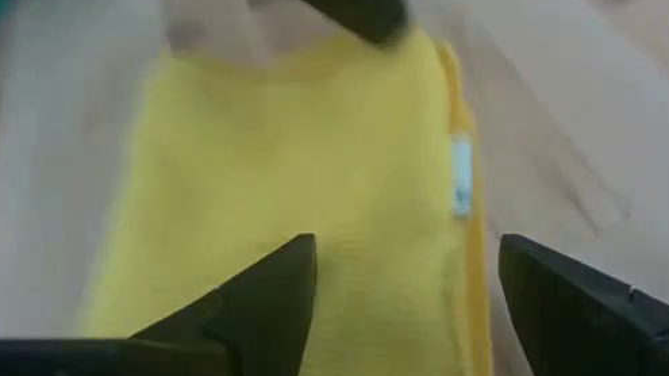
<question>Which is farther away in this picture, the spot at x=315, y=230 or the spot at x=47, y=65? Tell me briefly.</question>
<answer>It's the spot at x=47, y=65.</answer>
<question>Range to the spot at x=289, y=10? Tell me briefly.</question>
<answer>Estimated at 216 millimetres.</answer>
<question>For my depth test, please say which of the spot at x=283, y=257 and the spot at x=657, y=161 is the farther object. Tell me briefly.</question>
<answer>The spot at x=657, y=161 is the more distant one.</answer>
<question>Estimate how far from the lens the spot at x=500, y=207 is. Tell me briefly.</question>
<answer>Estimated at 140 millimetres.</answer>
<question>Give me the depth of the spot at x=526, y=3. Tell me briefly.</question>
<answer>Looks like 182 millimetres.</answer>
